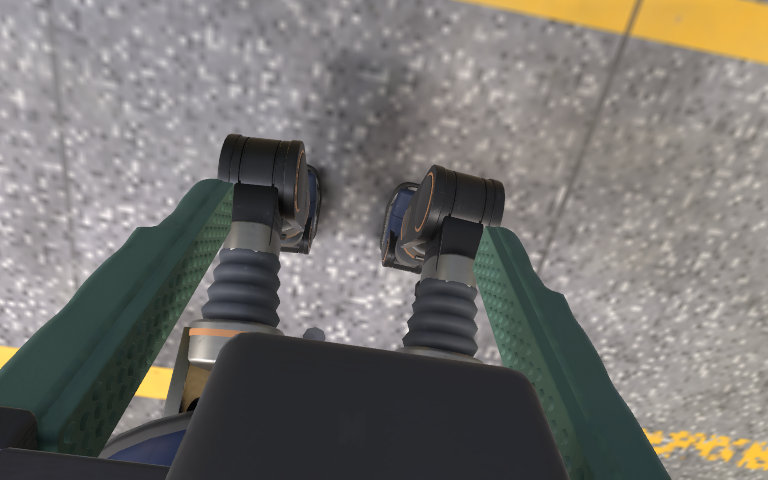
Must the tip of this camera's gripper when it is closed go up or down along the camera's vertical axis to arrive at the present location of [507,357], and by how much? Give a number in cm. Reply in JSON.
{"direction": "down", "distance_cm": 3.3}

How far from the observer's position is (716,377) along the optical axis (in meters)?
1.410

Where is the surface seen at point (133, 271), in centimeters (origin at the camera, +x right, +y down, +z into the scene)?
(-5.2, 0.7, 10.8)

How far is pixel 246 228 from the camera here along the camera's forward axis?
2.124ft

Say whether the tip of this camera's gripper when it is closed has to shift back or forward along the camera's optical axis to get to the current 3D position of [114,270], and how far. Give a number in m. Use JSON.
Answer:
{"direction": "back", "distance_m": 0.061}

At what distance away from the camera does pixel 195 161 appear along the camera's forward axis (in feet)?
3.665

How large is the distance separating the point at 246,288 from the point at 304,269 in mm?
623

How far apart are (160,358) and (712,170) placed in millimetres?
1419

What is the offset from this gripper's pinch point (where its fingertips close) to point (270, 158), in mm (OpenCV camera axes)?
(-142, -104, 513)

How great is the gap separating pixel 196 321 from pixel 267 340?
1.973 feet

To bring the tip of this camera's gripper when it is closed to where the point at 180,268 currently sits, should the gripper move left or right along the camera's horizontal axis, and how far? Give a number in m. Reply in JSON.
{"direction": "left", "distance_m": 0.038}

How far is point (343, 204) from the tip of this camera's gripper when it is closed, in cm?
100.4

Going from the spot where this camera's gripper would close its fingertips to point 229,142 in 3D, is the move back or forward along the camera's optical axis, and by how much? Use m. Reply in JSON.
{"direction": "forward", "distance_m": 0.518}

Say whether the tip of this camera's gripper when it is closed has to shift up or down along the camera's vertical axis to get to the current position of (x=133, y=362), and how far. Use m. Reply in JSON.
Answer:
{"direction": "down", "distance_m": 0.027}

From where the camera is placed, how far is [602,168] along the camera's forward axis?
3.715 feet

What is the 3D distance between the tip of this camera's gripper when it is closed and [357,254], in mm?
1059

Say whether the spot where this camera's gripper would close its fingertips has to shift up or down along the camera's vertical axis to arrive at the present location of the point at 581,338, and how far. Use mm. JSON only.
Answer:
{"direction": "down", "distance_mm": 27}

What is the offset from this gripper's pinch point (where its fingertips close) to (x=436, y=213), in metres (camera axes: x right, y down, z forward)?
(0.080, -0.032, 0.529)

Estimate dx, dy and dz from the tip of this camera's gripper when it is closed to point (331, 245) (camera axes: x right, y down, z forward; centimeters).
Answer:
(-11.6, 1.7, 104.5)

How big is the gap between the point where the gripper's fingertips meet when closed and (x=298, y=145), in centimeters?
55.5
